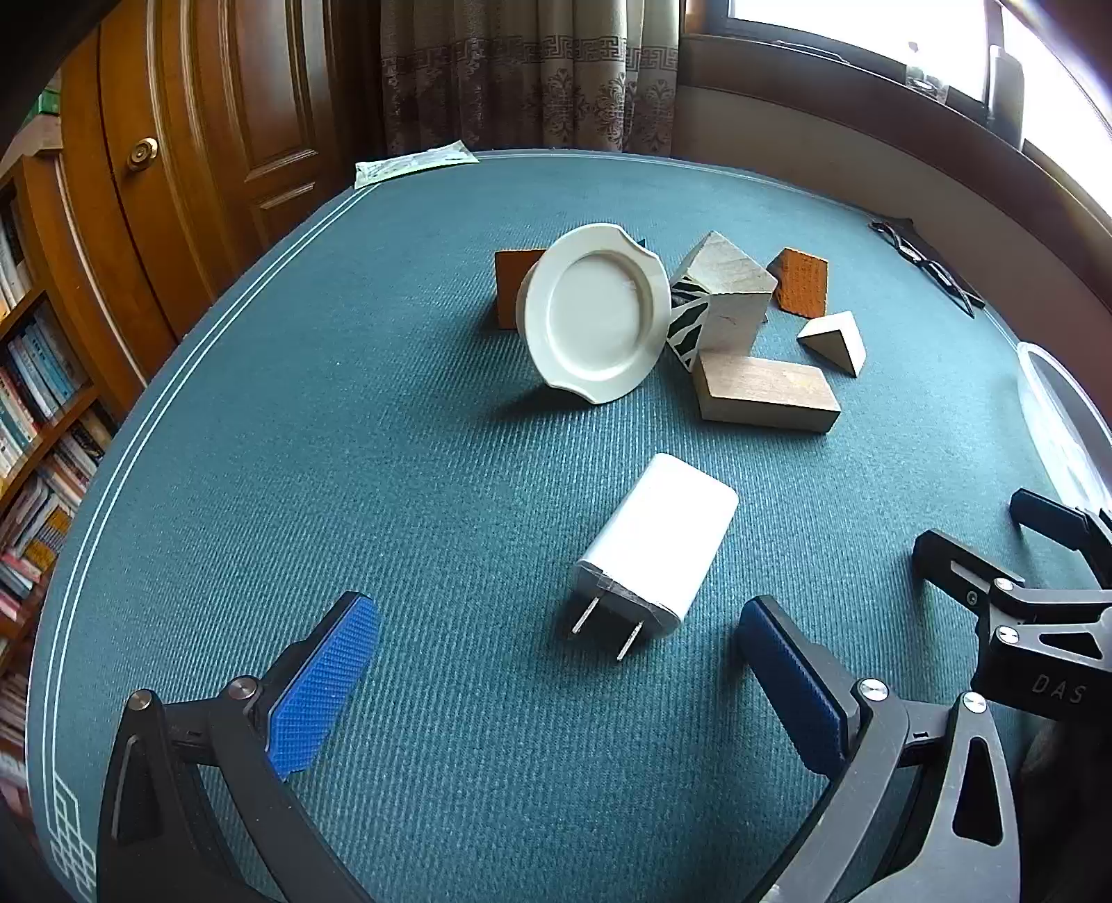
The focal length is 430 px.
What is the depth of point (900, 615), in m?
0.105
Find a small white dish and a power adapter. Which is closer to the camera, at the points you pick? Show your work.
Small white dish: pixel (596, 299), depth ≈ 14.2 cm
Power adapter: pixel (643, 569), depth ≈ 9.6 cm
Compare the depths: 9.6 < 14.2
Closer to the camera: power adapter
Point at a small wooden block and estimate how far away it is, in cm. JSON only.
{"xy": [739, 390], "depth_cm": 14.6}
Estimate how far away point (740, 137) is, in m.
0.503
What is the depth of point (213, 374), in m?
0.178
